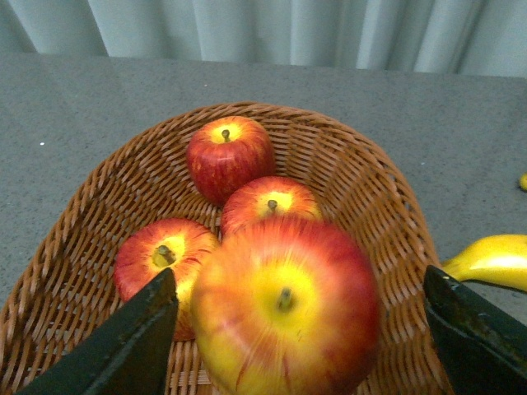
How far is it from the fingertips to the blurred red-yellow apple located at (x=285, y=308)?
1.1 cm
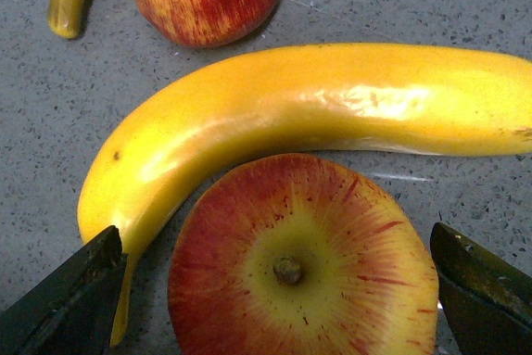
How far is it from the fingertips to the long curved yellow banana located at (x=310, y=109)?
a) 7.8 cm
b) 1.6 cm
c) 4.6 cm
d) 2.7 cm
c
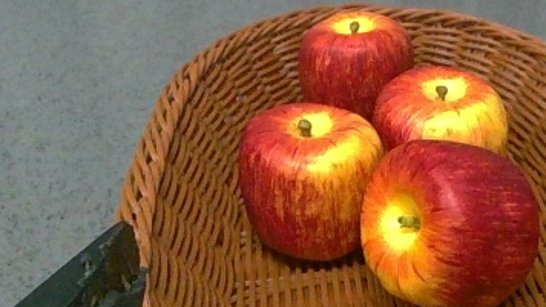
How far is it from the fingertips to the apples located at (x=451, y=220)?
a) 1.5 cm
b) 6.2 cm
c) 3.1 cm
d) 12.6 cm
d
